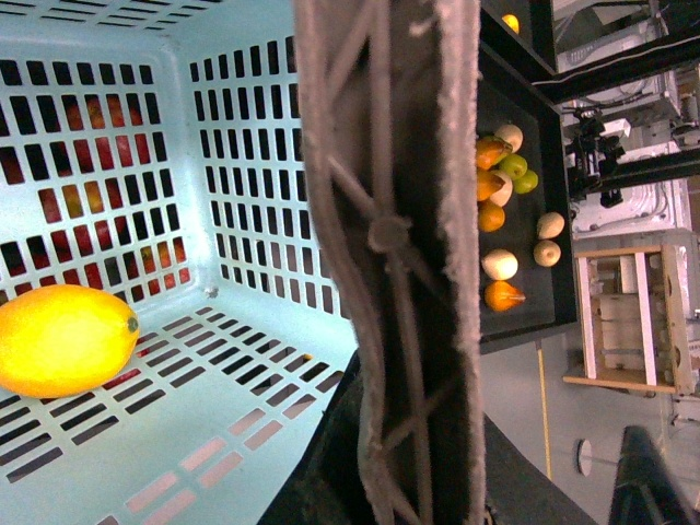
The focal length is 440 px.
point (136, 242) camera depth (centimetres):
31.2
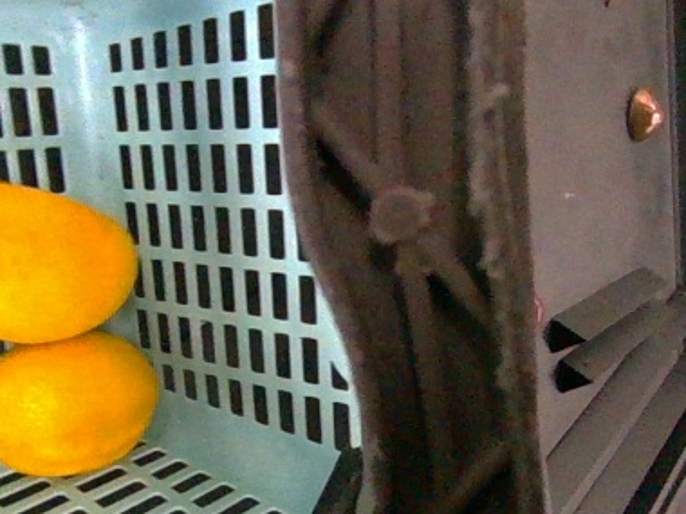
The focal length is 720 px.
point (22, 451) camera depth (centimetres):
29.1
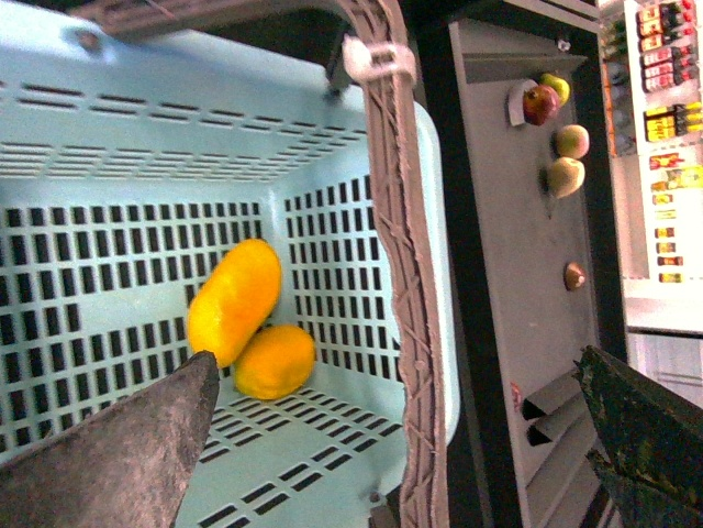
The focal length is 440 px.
point (676, 439) camera depth (centimetres):
7.5
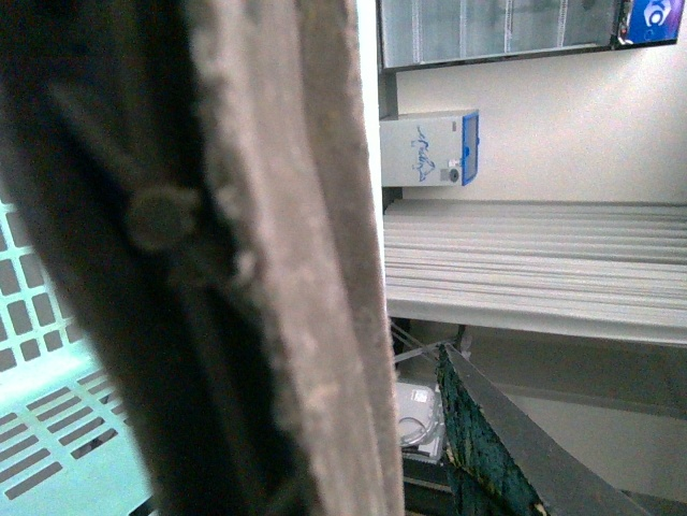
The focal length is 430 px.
point (574, 470) camera depth (centimetres):
6.4
